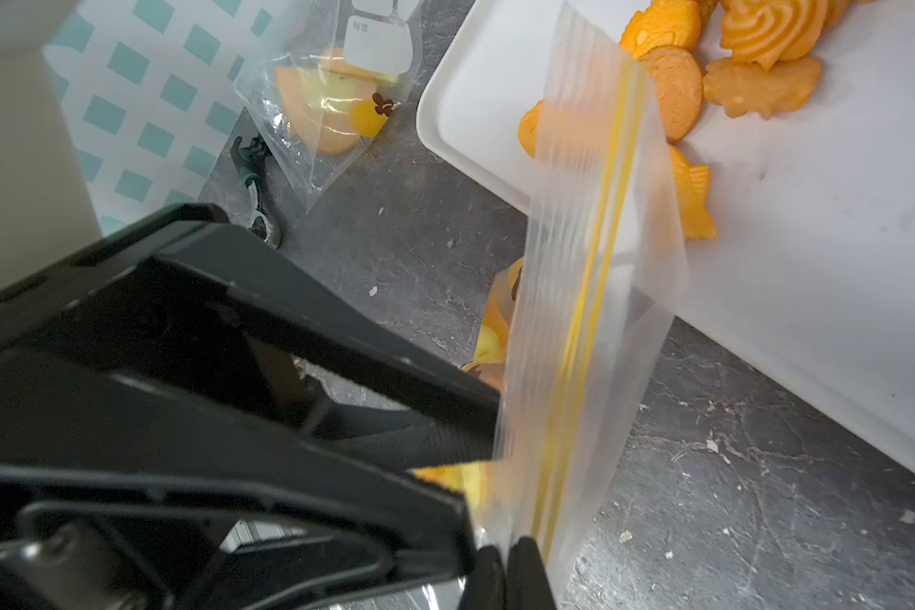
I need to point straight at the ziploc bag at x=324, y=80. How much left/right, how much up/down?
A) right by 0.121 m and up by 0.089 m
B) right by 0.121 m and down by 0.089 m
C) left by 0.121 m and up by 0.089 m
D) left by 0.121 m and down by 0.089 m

C) left by 0.121 m and up by 0.089 m

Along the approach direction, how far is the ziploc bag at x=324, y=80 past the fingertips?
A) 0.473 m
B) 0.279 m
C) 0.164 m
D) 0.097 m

B) 0.279 m

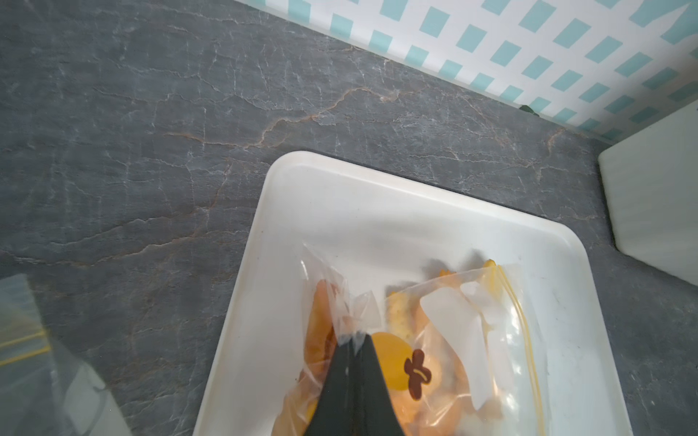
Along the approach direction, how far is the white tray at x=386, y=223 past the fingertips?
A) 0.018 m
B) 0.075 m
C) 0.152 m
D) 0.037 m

C) 0.152 m

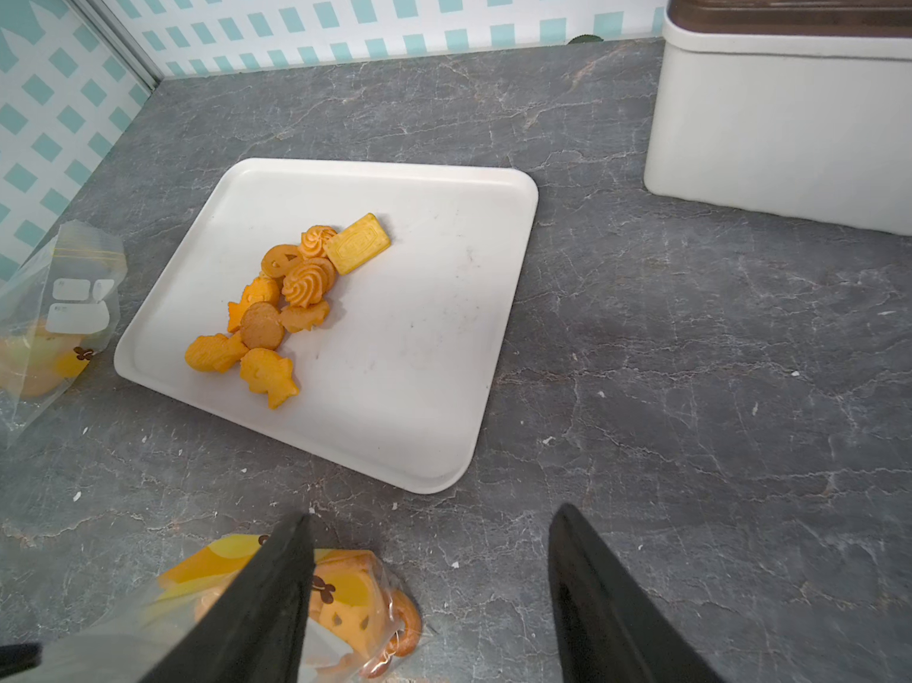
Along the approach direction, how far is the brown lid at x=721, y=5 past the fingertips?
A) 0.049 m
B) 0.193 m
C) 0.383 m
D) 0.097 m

B) 0.193 m

